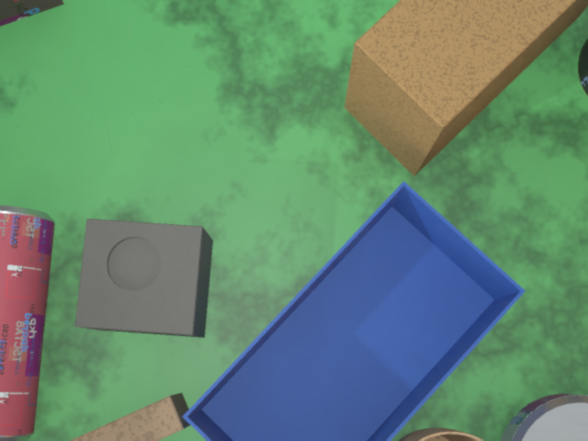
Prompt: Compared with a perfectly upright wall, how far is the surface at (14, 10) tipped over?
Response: 0 degrees.

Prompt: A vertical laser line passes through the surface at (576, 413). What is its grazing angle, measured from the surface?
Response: 90 degrees.

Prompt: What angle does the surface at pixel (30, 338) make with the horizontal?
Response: 65 degrees.

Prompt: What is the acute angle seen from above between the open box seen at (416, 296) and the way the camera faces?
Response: 48 degrees.

